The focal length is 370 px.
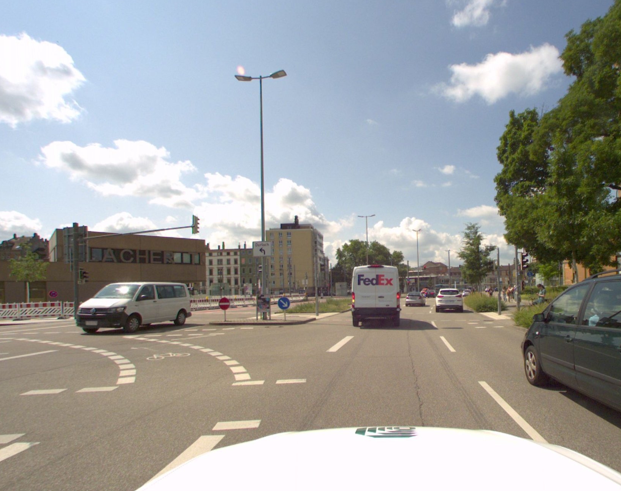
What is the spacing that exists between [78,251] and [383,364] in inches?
1034

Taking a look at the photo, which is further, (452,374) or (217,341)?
(217,341)

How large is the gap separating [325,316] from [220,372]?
14447 mm

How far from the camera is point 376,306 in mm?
14035

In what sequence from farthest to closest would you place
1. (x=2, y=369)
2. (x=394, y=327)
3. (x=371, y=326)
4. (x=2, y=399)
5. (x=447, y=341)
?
(x=371, y=326) > (x=394, y=327) > (x=447, y=341) > (x=2, y=369) > (x=2, y=399)

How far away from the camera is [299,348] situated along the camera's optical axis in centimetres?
979

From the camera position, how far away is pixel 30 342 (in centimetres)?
1316

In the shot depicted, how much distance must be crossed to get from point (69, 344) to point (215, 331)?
452 centimetres

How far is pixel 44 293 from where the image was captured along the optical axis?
37382 mm

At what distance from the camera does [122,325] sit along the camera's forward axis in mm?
15272

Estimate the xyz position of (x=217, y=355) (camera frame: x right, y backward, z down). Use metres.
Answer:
(-2.14, -9.20, 2.62)

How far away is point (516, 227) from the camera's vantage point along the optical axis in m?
24.3

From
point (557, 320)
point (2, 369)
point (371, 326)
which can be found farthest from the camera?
point (371, 326)

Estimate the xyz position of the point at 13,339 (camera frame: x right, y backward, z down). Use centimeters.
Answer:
(-972, -1425, 322)

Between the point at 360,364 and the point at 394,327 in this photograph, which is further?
the point at 394,327

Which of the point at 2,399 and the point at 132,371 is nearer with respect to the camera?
the point at 2,399

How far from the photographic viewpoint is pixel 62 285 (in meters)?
37.9

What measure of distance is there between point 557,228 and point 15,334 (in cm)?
1961

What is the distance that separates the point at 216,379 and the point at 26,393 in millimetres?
2628

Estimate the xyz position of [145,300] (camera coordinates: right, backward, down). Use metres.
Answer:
(-6.35, -16.08, 2.24)

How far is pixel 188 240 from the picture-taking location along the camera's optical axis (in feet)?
146

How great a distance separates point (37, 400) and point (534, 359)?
289 inches

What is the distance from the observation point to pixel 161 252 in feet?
141
